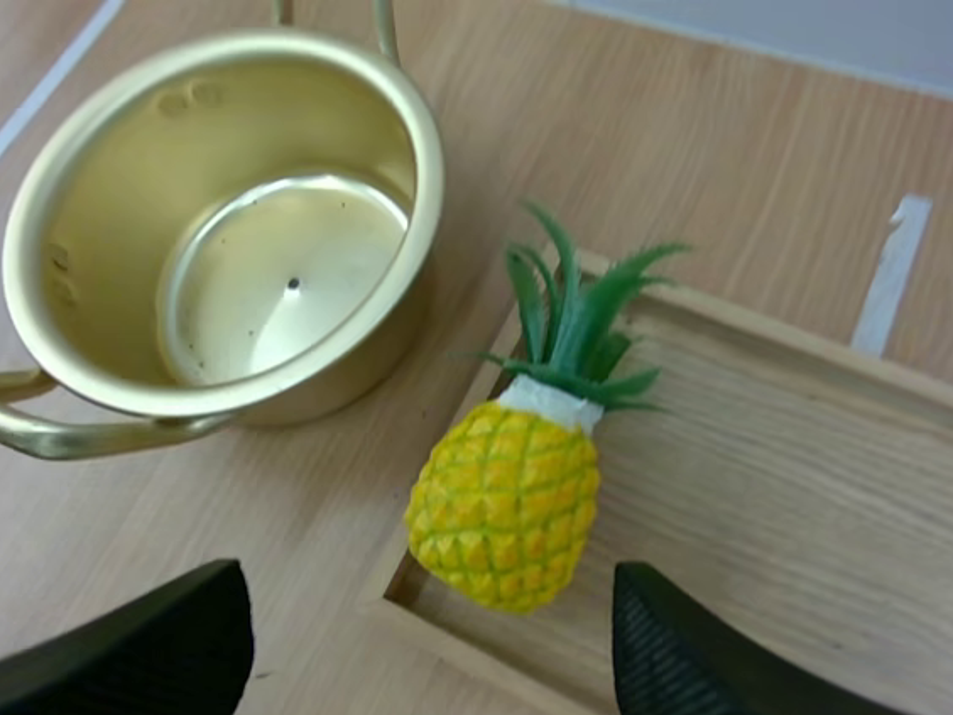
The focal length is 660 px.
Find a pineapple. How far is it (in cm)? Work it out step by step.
Location: (506, 491)
Endpoints: (470, 597), (594, 283)
Size in the image = sqrt((594 - 470)^2 + (597 - 283)^2) = 338 px
True size ≈ 10.4 cm
Distance = focal length * true size / size in the image = 660 * 10.4 / 338 = 20.3 cm
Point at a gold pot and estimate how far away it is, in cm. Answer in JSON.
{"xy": [220, 232], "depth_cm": 31.2}
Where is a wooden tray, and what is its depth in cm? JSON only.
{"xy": [840, 499], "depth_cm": 23.3}
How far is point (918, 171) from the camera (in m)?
0.283
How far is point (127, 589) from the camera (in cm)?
26.3
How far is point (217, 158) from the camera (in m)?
0.296
